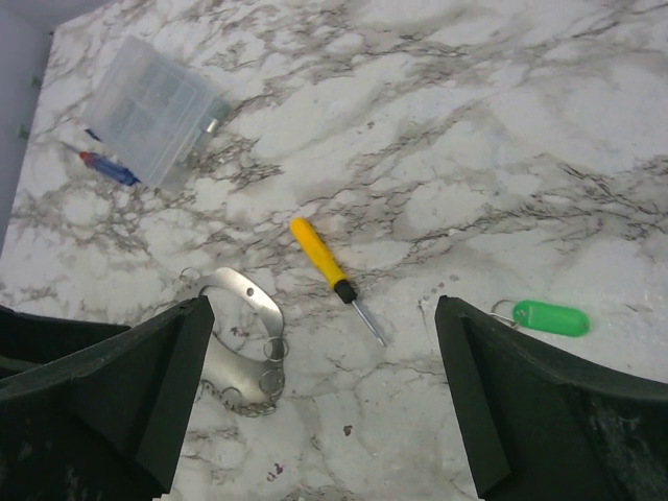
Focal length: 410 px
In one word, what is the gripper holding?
Nothing

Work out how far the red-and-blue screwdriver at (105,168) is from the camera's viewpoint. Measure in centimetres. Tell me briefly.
I'd say 55 centimeters.

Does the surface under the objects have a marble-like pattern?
Yes, it does

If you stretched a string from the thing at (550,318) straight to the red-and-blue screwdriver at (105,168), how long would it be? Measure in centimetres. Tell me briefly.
Roughly 55 centimeters in a straight line.

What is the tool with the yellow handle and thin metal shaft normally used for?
Turning screws

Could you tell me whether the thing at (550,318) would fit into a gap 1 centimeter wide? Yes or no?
No

